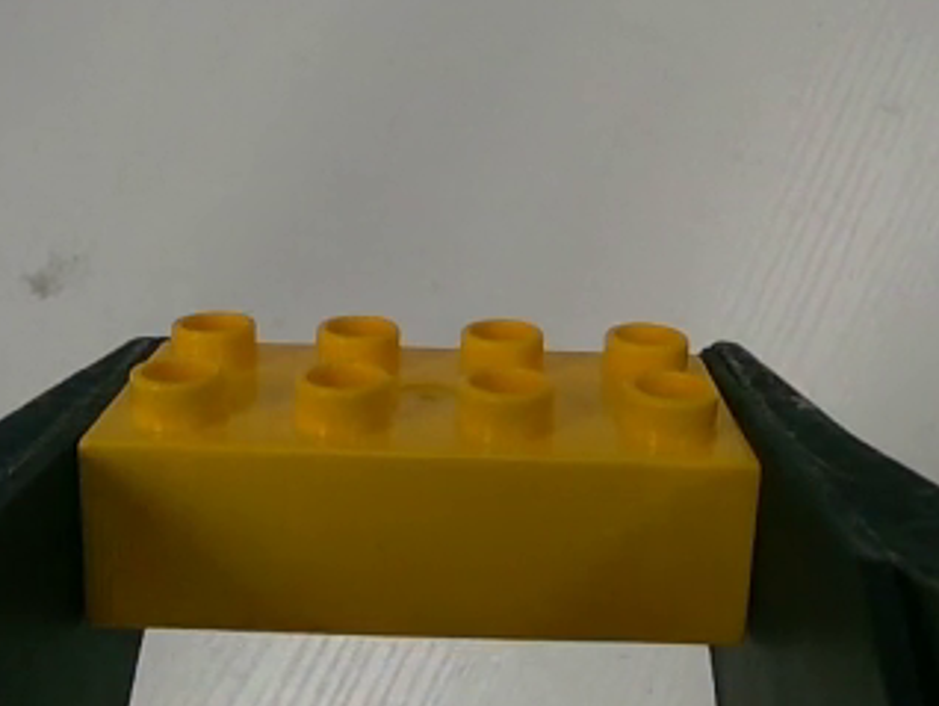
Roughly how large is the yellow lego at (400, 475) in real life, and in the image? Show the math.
Real size ≈ 6.4 cm
Edge pixels: (80, 466), (756, 486)
Size in the image = √((756 - 80)² + (486 - 466)²) = 676 px
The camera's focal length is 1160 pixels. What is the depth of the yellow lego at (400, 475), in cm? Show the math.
Distance from the camera = focal length · real size / size in the image = 1160 · 6.4 / 676 = 11.0 cm
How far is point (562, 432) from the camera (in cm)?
11.3
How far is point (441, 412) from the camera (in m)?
0.12
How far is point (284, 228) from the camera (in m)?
0.37
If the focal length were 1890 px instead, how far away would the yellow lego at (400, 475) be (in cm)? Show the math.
Distance from the camera = focal length · real size / size in the image = 1890 · 6.4 / 676 = 17.9 cm
